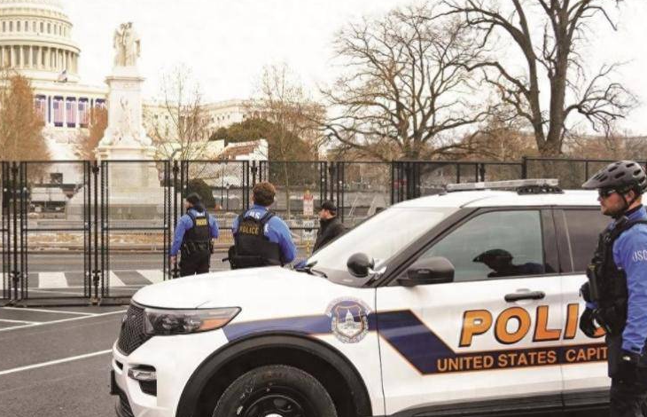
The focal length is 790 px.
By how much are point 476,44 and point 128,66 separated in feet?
56.2

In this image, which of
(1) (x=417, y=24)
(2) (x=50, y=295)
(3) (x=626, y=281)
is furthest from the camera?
(1) (x=417, y=24)

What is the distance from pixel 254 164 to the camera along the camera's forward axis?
1521 cm

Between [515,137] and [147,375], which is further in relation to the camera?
[515,137]

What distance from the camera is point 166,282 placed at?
18.1ft

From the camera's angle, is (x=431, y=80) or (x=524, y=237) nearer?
(x=524, y=237)

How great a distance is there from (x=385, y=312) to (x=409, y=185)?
11311 millimetres

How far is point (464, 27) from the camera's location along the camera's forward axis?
1463 inches

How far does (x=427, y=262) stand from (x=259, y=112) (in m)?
46.0

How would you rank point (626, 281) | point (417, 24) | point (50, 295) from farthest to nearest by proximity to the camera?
1. point (417, 24)
2. point (50, 295)
3. point (626, 281)

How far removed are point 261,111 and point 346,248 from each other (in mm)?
43604

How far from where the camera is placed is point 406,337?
4.88 metres

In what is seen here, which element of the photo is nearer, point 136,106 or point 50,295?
point 50,295

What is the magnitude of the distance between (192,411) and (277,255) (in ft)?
14.0

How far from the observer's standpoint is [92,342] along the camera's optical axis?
1016cm

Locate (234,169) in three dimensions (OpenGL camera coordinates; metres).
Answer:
(-1.90, 0.84, -16.81)

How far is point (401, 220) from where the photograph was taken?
5.85 metres

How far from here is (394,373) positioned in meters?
4.85

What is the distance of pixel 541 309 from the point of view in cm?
516

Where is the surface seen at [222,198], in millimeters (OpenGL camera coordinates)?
(-2165, 219, -16899)

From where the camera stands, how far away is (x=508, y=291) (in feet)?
16.8

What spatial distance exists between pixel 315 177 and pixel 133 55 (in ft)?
83.5

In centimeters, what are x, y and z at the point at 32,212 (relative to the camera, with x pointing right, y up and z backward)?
(-549, -7, -1448)
